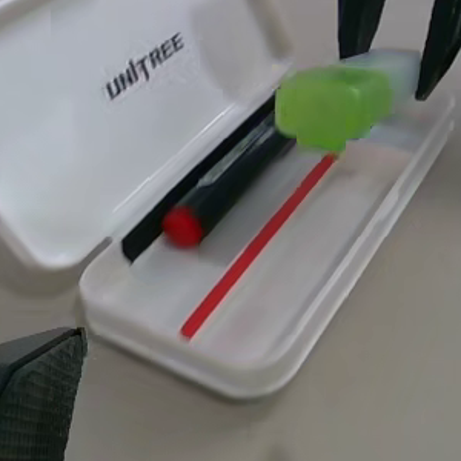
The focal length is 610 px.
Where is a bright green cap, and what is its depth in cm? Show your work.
Location: (328, 106)
Opposite edges: (275, 108), (392, 108)
Size in the image = 392 - 275 = 117 px
Real size: about 4.0 cm
Depth = focal length * real size / size in the image = 610 * 4.0 / 117 = 20.9 cm
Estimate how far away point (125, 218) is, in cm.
26.5
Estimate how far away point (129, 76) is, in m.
0.273
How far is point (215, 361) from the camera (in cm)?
20.7
